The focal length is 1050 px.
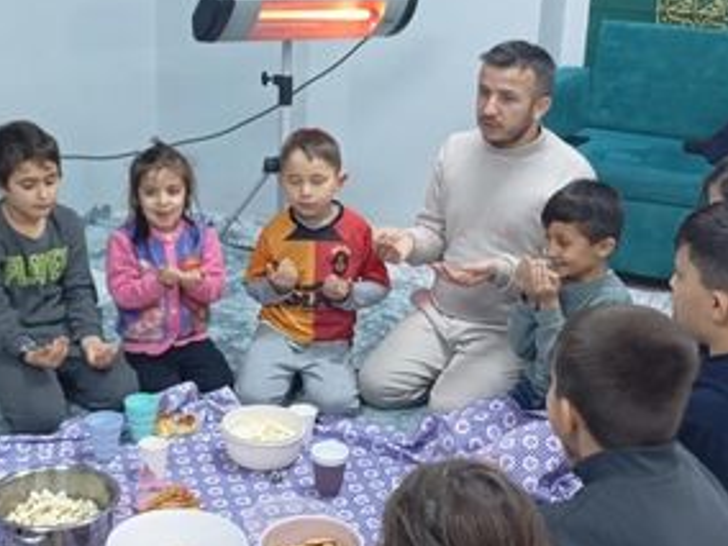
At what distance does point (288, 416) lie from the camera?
190 cm

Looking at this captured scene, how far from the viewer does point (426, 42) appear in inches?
127

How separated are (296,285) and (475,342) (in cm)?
41

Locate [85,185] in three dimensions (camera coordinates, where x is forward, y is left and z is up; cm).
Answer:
(333, 90, 28)

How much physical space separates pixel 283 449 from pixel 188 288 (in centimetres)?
54

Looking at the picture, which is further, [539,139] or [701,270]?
[539,139]

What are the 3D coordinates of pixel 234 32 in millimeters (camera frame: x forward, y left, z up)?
(2623, 327, 612)

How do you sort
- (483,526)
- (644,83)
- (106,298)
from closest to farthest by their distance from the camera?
1. (483,526)
2. (106,298)
3. (644,83)

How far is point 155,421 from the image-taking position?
6.39 feet

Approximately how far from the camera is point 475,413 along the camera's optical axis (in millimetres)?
2031

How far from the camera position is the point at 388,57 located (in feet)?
10.8

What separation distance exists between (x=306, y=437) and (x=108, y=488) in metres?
0.39

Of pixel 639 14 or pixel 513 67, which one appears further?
pixel 639 14

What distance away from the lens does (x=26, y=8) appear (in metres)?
2.90

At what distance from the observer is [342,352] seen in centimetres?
232

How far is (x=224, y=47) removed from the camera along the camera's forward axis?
3.37 meters

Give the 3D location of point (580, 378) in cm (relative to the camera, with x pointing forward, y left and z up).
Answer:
(122, -24, -12)

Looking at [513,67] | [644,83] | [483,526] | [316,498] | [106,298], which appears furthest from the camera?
[644,83]

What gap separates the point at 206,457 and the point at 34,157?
677mm

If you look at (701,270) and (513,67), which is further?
(513,67)

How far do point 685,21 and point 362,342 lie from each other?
1.50m

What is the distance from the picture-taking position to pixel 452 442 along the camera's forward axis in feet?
6.51

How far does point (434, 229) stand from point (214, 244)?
1.64 feet
